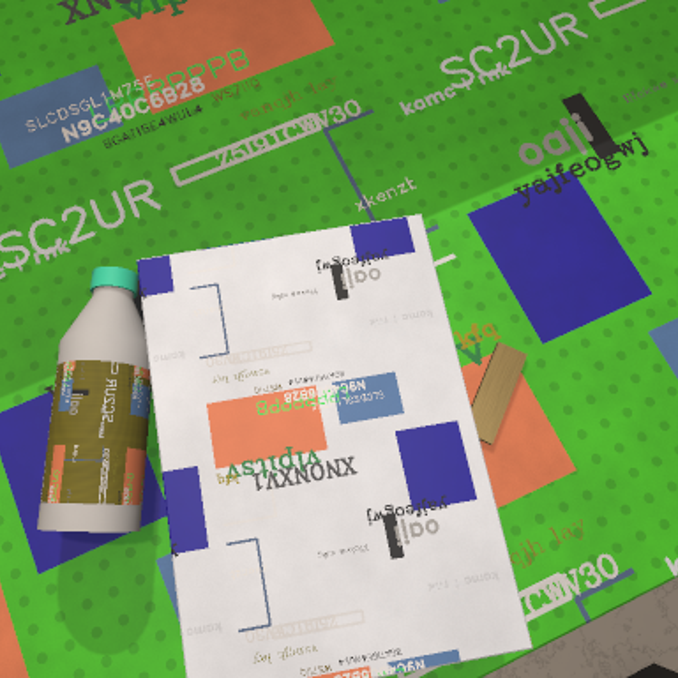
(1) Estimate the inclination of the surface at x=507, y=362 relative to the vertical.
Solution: Approximately 90°.
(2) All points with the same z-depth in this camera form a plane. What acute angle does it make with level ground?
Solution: Approximately 16°.
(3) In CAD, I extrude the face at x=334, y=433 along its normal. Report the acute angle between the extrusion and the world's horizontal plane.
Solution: Approximately 90°.
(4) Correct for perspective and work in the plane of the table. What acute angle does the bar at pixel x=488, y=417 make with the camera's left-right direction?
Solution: Approximately 66°.
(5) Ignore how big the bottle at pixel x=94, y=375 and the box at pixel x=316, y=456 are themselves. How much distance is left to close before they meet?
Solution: Approximately 0.5 cm.
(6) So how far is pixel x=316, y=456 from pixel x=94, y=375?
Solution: Approximately 14.1 cm.
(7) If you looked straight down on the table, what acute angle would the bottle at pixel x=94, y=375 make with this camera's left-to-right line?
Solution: Approximately 90°.
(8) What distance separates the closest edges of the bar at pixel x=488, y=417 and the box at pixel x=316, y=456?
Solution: Approximately 1.7 cm.
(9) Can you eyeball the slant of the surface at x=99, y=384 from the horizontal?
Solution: Approximately 11°.
